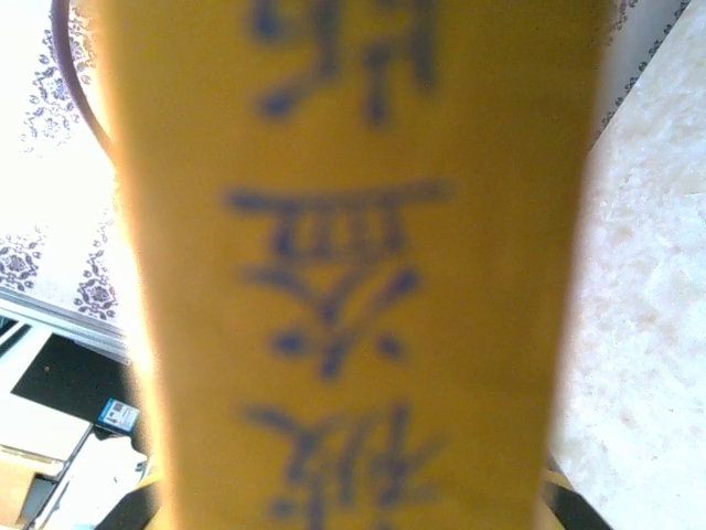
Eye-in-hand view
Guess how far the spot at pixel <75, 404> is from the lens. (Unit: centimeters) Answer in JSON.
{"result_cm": 82.4}
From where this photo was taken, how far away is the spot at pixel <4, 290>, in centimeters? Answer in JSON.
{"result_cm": 72.7}
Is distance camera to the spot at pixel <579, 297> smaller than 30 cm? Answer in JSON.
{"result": false}
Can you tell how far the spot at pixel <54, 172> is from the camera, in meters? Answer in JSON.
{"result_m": 0.661}
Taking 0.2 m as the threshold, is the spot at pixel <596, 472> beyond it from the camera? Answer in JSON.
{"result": true}
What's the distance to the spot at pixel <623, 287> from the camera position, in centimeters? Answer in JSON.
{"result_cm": 52.0}
